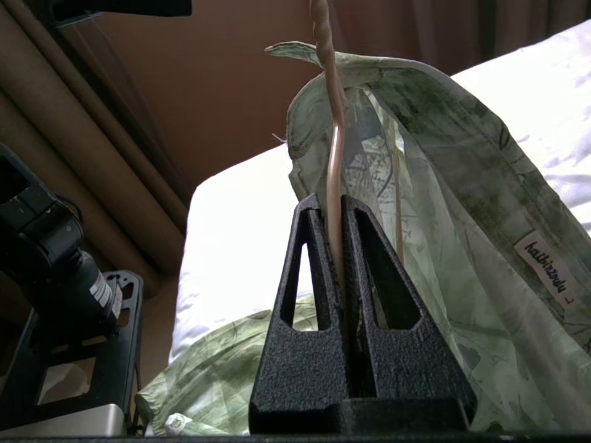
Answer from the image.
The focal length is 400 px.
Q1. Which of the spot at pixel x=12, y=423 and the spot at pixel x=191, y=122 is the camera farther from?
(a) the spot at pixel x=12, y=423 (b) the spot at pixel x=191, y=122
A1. b

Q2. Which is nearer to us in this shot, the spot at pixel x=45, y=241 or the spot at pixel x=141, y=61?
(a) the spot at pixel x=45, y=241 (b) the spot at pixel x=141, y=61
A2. a

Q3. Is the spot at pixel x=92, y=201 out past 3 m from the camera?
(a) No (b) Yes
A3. a

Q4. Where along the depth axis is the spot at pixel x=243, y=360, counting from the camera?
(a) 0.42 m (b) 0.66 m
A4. a

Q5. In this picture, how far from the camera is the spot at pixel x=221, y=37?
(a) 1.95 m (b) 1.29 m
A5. b

